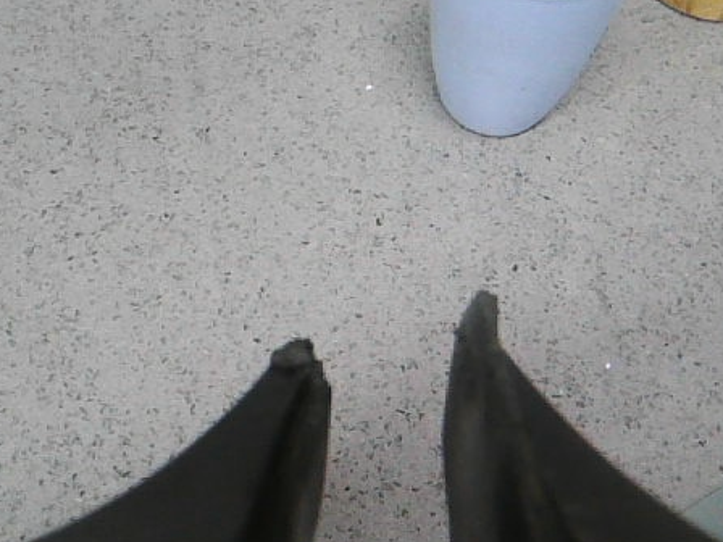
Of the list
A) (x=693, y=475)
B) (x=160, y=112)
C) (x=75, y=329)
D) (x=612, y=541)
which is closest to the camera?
(x=612, y=541)

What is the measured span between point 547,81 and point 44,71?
23.3 centimetres

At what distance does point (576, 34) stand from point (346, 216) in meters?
0.124

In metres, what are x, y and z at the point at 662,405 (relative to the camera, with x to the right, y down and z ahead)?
(0.119, 0.053, 0.312)

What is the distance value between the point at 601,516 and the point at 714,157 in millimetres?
329

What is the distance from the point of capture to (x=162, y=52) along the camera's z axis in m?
0.383

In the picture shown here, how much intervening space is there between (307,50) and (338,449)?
0.636 ft

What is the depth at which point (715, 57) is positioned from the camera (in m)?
0.387

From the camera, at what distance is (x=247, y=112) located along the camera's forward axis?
0.369m

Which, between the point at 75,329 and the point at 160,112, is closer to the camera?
the point at 75,329

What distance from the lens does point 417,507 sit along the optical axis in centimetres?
29.6

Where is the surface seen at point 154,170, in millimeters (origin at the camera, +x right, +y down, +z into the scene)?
(-92, -45, 355)

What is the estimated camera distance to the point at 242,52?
1.261ft

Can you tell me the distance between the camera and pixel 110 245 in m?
0.339

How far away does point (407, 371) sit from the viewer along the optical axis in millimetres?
317

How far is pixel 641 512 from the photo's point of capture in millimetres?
76

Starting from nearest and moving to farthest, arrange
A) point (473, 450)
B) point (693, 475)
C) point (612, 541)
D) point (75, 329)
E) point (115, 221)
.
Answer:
point (612, 541) < point (473, 450) < point (693, 475) < point (75, 329) < point (115, 221)

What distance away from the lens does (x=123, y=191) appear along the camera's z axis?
1.149ft

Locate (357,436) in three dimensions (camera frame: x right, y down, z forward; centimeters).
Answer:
(-0.1, 6.3, 30.6)

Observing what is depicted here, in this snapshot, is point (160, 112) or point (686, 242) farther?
point (160, 112)

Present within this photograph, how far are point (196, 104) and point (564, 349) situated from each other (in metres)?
0.200

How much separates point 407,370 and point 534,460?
233 mm

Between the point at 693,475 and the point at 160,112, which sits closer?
the point at 693,475
